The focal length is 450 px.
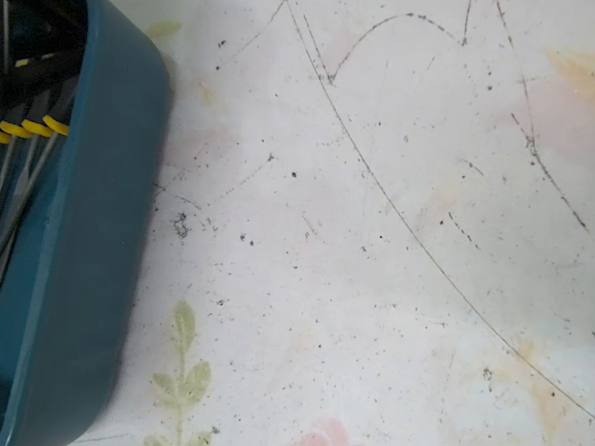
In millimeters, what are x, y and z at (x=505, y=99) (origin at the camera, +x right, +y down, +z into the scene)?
(103, -57, 206)

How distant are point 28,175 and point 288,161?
0.166 m

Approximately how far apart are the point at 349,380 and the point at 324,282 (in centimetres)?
4.8

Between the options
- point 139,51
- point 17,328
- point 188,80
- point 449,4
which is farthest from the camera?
point 17,328

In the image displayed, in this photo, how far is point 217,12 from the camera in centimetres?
28.1

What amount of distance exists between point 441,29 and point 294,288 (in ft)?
0.483

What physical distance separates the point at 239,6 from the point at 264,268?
5.66 inches

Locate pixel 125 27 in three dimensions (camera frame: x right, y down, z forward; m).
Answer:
(-0.080, -0.088, 0.241)

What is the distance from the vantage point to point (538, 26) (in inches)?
8.04

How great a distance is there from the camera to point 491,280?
19.6 cm

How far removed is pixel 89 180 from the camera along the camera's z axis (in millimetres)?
225

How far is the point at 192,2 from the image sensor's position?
289mm

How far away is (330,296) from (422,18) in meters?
0.144

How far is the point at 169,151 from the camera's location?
0.280 meters

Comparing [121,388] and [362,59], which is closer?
[362,59]

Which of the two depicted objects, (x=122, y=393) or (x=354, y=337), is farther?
(x=122, y=393)

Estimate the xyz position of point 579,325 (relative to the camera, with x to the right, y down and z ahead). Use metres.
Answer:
(0.127, 0.043, 0.178)

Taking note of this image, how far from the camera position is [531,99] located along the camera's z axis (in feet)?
0.658

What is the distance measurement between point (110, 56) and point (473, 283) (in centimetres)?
19.4

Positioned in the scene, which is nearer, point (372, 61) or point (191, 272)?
point (372, 61)

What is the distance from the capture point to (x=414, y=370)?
0.674ft

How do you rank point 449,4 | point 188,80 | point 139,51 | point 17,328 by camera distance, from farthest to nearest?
1. point 17,328
2. point 188,80
3. point 139,51
4. point 449,4

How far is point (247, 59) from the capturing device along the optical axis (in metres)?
0.268
